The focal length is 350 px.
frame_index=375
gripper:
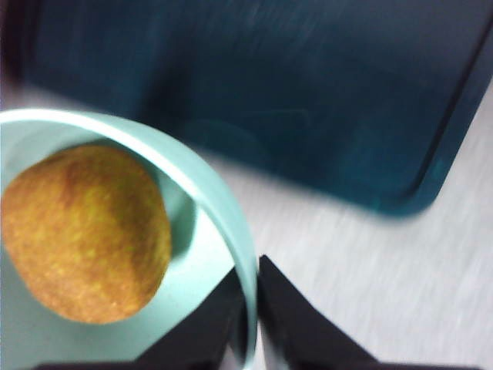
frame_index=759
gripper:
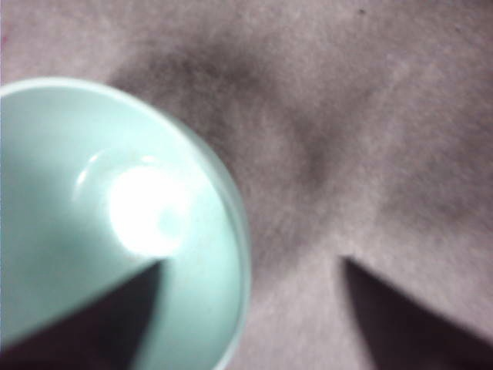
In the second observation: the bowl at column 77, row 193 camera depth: 157 millimeters.
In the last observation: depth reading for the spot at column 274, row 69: 142 millimeters.
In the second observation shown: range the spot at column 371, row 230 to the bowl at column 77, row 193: 130 millimeters.
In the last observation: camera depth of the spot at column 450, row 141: 134 millimeters.
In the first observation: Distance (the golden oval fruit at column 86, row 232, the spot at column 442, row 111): 188 millimeters.
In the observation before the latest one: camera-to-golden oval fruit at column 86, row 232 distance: 104 millimeters.
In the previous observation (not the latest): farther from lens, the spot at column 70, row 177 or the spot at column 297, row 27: The spot at column 297, row 27.
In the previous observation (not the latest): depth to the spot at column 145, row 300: 122 millimeters.
